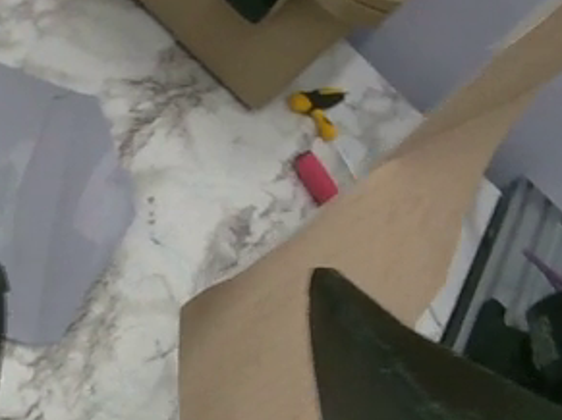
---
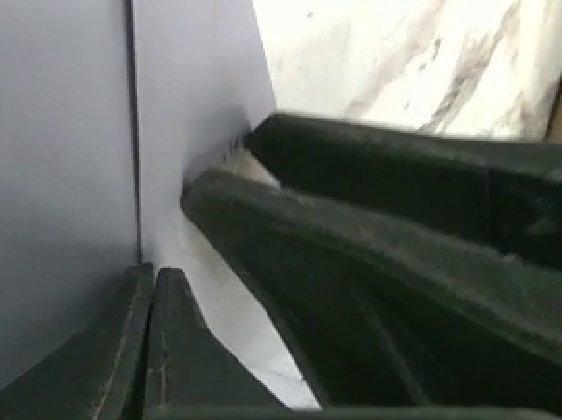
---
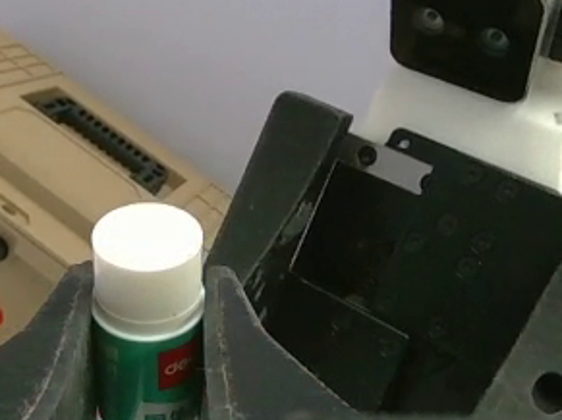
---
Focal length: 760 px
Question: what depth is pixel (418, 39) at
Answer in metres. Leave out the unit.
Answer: 0.217

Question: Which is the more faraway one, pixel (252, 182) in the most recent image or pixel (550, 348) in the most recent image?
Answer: pixel (252, 182) in the most recent image

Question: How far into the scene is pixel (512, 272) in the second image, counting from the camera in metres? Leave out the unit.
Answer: 0.127

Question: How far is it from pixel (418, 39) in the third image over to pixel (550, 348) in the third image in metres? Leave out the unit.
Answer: 0.090

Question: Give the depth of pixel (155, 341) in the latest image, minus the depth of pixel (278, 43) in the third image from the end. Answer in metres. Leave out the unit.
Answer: -0.528

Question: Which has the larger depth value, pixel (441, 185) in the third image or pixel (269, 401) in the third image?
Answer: pixel (441, 185) in the third image

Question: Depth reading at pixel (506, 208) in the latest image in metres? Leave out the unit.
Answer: 0.198

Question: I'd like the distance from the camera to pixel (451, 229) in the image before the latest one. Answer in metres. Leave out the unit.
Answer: 0.160

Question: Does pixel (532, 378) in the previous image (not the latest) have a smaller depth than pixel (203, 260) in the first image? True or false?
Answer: True.

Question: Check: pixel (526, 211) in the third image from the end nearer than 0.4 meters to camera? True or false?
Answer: False.

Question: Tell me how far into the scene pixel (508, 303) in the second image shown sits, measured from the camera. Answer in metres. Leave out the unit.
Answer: 0.121

